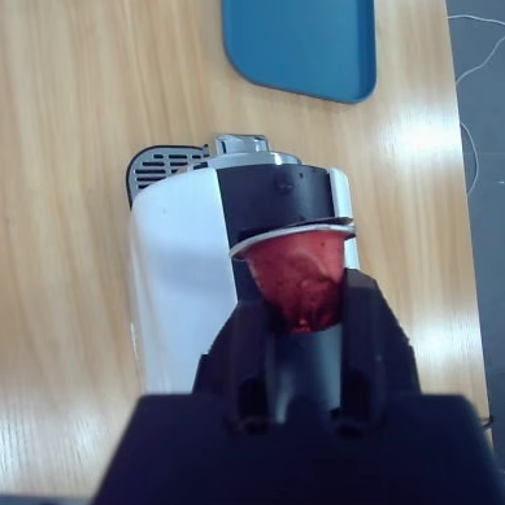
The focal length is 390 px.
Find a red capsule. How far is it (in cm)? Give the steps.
Location: (296, 281)
Endpoints: (292, 231), (292, 331)
Size in the image = 331 - 231 = 100 px
True size ≈ 2.6 cm
Distance from the camera = focal length · true size / size in the image = 390 · 2.6 / 100 = 10.1 cm
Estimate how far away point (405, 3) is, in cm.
45.0
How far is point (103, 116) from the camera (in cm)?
31.5
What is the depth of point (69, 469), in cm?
30.7
